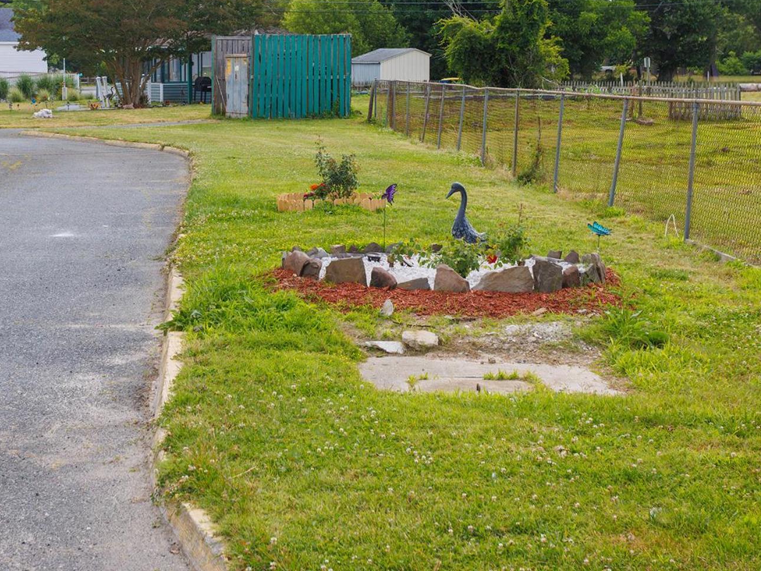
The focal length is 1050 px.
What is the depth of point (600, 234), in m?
9.461
